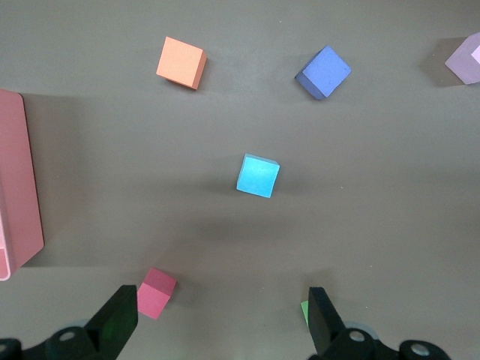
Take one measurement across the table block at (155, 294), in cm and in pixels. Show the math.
Actual span: about 6.0 cm
Edge pixels: (140, 285), (167, 301)
Apparent span = sqrt((167 - 140)^2 + (301 - 285)^2) = 31 px
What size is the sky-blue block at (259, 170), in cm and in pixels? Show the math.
Actual span: about 6.4 cm
Edge pixels: (253, 193), (263, 158)
Apparent span = sqrt((263 - 253)^2 + (193 - 158)^2) = 36 px
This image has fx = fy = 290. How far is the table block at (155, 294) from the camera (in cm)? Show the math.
Depth = focal length * actual span / apparent span = 290 * 6.0 / 31 = 56.1 cm
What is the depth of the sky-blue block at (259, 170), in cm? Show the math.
Depth = focal length * actual span / apparent span = 290 * 6.4 / 36 = 51.6 cm
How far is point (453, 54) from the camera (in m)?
0.515
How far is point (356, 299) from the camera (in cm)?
62.3
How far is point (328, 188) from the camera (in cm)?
57.0
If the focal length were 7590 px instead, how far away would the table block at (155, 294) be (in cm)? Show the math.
Depth = focal length * actual span / apparent span = 7590 * 6.0 / 31 = 1469.0 cm
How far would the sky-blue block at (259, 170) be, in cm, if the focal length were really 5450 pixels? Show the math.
Depth = focal length * actual span / apparent span = 5450 * 6.4 / 36 = 968.9 cm
